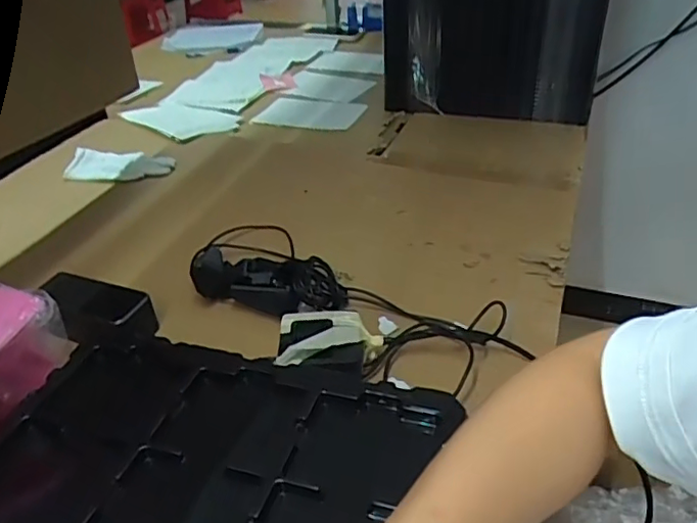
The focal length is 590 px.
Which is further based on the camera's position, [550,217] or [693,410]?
[550,217]

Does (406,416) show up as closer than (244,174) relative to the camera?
Yes

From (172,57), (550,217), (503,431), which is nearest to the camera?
(503,431)

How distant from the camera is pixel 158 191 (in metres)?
0.916

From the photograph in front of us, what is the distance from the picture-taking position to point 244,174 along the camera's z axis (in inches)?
36.60

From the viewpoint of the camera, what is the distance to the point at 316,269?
68.5 centimetres

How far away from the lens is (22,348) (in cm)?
53.2

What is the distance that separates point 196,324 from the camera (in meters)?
0.666

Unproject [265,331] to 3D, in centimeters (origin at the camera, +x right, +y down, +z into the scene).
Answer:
(-9.1, 7.7, 64.8)

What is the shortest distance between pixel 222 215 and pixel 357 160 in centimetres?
22.5

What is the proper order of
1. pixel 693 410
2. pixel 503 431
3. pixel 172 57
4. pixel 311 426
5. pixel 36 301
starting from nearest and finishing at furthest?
pixel 693 410, pixel 503 431, pixel 311 426, pixel 36 301, pixel 172 57

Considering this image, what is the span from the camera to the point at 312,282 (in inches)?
26.00

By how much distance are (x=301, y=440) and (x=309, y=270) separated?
0.920 ft

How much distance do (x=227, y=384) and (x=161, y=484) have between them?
9.6 cm

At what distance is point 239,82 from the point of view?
130.2 cm

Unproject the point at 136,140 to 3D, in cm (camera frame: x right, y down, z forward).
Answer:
(-37.1, -21.2, 103.3)

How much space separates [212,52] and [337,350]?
116.8cm

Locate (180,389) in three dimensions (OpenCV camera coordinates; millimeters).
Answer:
(-135, 103, 474)

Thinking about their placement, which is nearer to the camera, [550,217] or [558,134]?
[550,217]

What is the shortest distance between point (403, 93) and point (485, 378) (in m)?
0.650

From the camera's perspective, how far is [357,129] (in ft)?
3.417

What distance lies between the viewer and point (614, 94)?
4.152ft

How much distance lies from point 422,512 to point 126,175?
2.605 ft
